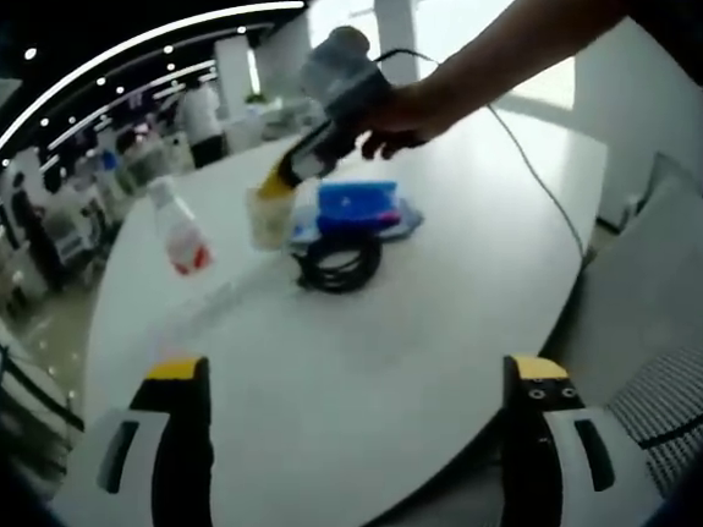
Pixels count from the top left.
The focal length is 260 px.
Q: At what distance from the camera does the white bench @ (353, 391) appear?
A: Close to 8 inches.
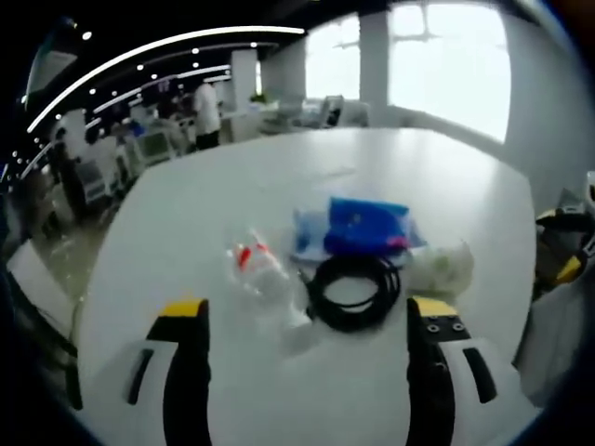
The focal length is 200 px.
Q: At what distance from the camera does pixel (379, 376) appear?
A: Close to 6 inches.
